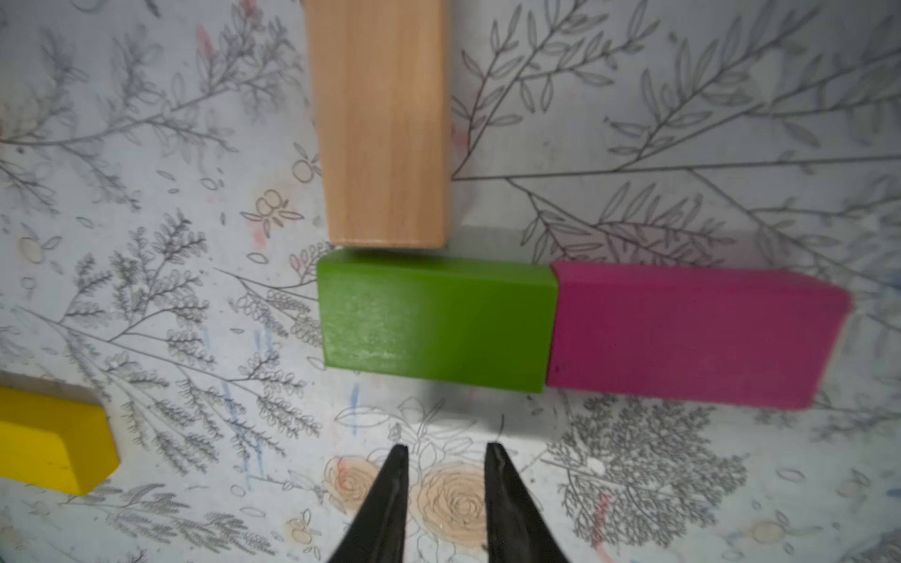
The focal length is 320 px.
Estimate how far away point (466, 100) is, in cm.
7.8
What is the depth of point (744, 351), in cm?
7.3
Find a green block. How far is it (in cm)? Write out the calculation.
Location: (430, 317)
Opposite edges: (320, 309), (552, 330)
Size in pixels = √((552 - 320)² + (330 - 309)²) = 233 px
Real size ≈ 6.0 cm
Distance from the camera = focal length · real size / size in pixels = 320 · 6.0 / 233 = 8.2 cm
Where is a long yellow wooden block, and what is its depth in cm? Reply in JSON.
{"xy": [377, 41], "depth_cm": 6.5}
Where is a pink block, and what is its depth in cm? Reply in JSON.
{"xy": [711, 335], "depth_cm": 7.3}
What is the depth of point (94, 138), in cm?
9.6
